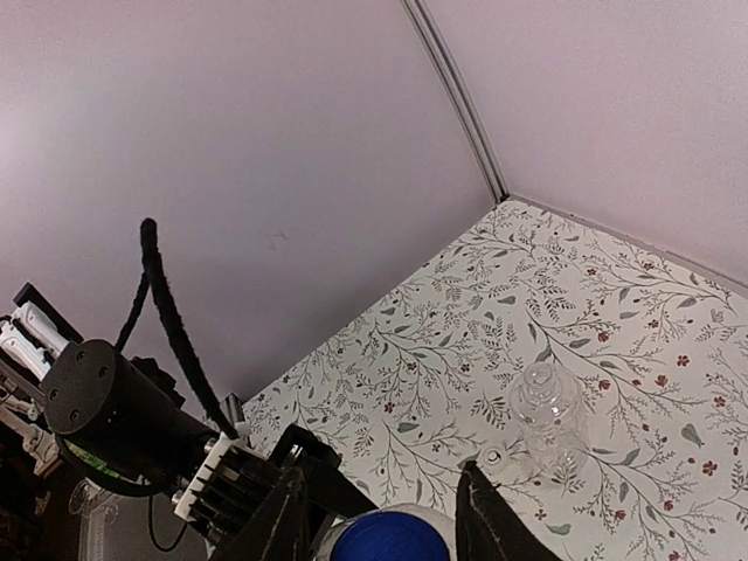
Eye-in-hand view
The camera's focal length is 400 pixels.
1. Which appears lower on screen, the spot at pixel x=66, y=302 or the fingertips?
The fingertips are lower in the 2D image.
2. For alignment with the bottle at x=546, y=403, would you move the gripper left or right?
I'm going with right.
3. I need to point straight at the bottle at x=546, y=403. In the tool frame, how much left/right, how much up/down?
Move 14.5 centimeters right and 14.1 centimeters down.
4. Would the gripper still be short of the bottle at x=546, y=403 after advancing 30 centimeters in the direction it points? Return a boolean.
False
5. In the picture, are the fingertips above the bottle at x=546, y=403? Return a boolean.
False.
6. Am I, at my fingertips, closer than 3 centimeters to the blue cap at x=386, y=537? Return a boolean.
True
